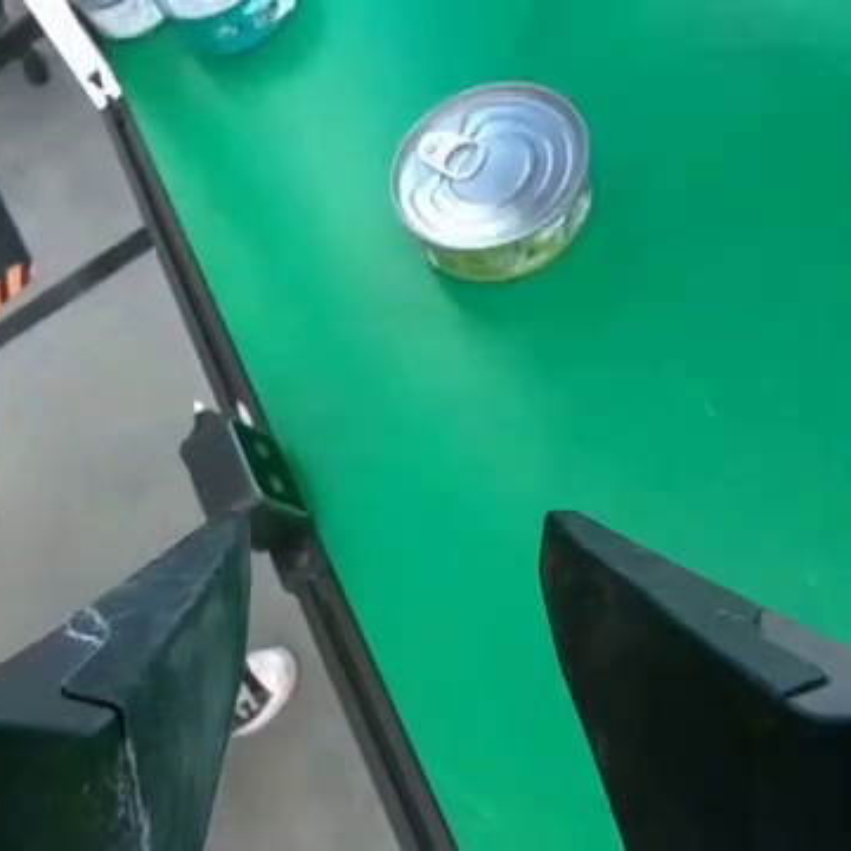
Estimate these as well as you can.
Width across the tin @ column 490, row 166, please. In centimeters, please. 8.5cm.
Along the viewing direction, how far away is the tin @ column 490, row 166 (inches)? 13.2in.
